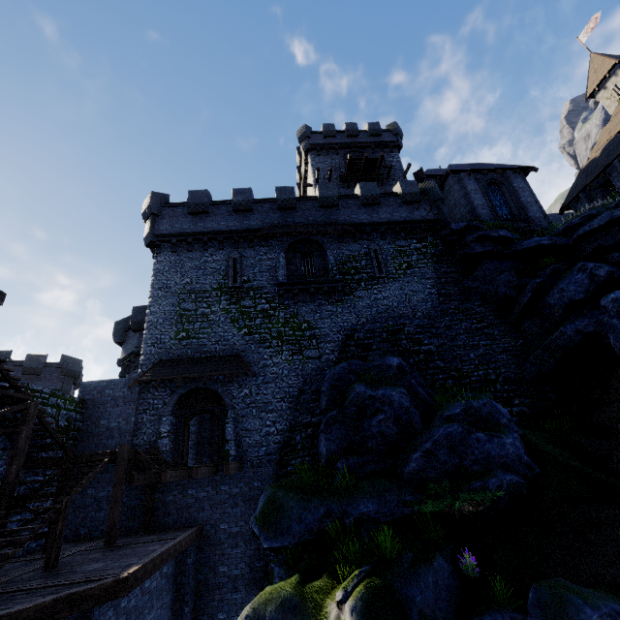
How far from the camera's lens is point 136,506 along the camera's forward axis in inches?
551

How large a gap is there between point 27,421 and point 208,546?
884 centimetres

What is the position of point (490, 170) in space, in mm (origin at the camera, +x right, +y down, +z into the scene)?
(14069, -10901, 24141)

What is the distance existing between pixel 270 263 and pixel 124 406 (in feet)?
37.3

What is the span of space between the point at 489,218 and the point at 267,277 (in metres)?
16.4

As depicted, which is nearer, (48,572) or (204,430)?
(48,572)

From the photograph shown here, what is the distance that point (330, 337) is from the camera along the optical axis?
18.0m

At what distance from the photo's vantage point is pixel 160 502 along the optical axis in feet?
46.2

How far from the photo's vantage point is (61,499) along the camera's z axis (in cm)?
923

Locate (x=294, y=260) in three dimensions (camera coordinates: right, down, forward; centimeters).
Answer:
(-101, -335, 2081)

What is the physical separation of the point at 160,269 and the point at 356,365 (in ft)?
44.7

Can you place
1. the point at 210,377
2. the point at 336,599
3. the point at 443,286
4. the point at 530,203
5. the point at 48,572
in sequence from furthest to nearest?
1. the point at 530,203
2. the point at 443,286
3. the point at 210,377
4. the point at 48,572
5. the point at 336,599

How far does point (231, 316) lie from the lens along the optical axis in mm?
18391

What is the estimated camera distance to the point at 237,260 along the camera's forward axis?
2000 cm

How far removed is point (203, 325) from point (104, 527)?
33.2ft

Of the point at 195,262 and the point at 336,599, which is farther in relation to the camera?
the point at 195,262

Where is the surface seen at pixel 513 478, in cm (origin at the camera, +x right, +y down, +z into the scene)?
(644, 531, 980)

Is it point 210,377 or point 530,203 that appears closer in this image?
point 210,377

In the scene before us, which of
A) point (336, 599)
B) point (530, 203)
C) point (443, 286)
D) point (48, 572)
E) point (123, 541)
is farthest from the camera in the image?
point (530, 203)

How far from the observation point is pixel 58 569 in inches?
351

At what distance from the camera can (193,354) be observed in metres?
17.3

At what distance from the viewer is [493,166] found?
25391 mm

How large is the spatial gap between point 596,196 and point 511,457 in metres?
26.2
